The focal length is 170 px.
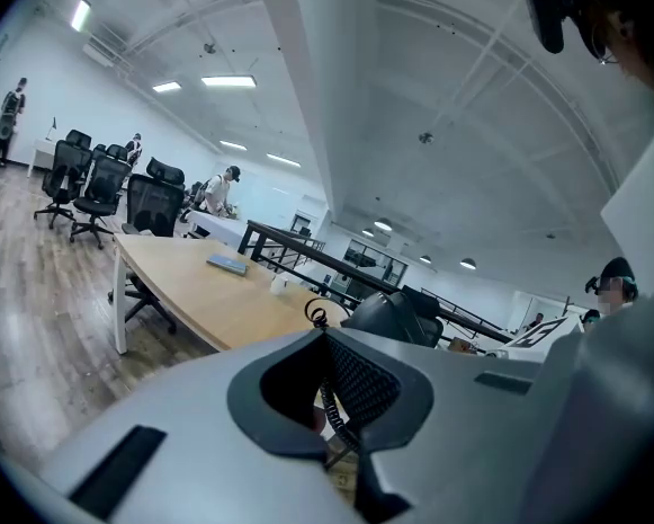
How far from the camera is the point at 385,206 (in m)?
5.319

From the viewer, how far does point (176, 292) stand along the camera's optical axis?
458 millimetres

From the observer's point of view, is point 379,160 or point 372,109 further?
point 379,160

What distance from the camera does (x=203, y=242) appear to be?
99.6 centimetres

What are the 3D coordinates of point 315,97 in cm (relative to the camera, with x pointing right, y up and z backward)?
(-7.8, 132.8, -102.6)

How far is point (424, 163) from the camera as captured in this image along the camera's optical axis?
9.350 ft

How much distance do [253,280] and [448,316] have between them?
1391 mm

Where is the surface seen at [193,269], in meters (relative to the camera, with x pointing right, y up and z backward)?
(-0.596, -0.045, -0.642)

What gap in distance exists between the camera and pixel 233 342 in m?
0.430

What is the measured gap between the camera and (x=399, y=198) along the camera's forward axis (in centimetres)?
452.0

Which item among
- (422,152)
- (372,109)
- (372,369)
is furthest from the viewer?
(422,152)

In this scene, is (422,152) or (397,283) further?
(397,283)

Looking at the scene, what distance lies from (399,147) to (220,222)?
133.06 inches

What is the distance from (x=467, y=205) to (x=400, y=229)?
2.704m

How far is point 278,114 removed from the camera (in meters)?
3.051

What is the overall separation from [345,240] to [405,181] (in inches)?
119.53

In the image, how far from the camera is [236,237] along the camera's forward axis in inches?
70.73
